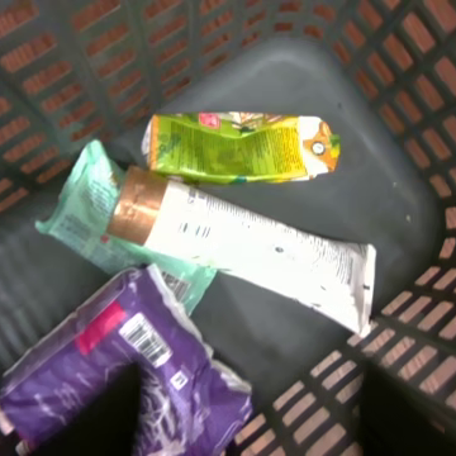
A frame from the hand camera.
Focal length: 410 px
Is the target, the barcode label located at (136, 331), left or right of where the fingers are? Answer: Left
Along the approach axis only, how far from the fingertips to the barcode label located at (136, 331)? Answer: ~12.3 centimeters
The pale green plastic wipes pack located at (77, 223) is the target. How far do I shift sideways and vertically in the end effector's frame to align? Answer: 12.3 centimeters to the left / 5.8 centimeters down
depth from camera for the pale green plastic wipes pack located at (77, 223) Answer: ~30.5 centimeters
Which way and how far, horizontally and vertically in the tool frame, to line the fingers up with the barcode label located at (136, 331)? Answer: 6.4 centimeters to the left / 9.0 centimeters down
